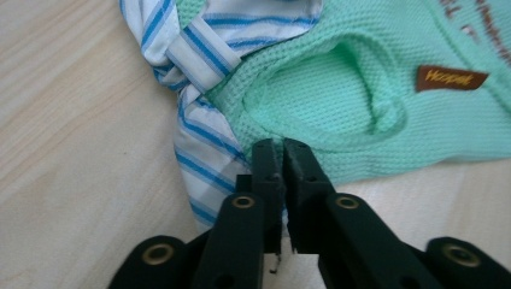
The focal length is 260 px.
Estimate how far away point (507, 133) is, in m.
0.13
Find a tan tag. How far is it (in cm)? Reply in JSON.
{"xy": [436, 77], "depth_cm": 13.1}
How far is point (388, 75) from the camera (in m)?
0.13
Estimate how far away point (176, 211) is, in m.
0.11
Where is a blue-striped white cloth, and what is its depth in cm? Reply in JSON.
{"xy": [194, 53], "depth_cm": 10.3}
